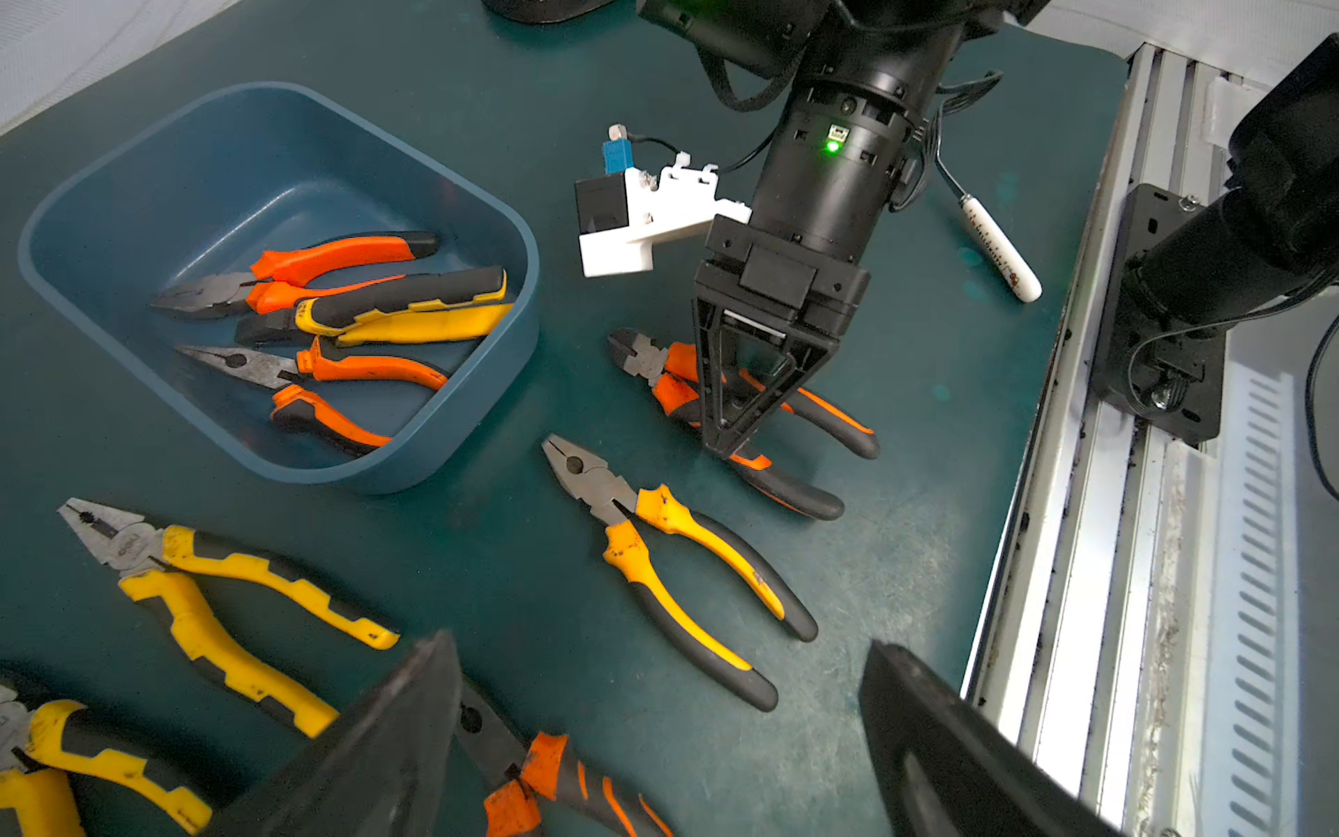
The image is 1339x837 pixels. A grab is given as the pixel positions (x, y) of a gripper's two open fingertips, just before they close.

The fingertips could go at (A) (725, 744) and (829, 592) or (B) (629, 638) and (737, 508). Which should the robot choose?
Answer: B

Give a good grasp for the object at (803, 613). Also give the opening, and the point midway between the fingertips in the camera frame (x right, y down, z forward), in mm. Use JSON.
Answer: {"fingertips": [[615, 613], [709, 495]], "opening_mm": 75, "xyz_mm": [1, 72, 246]}

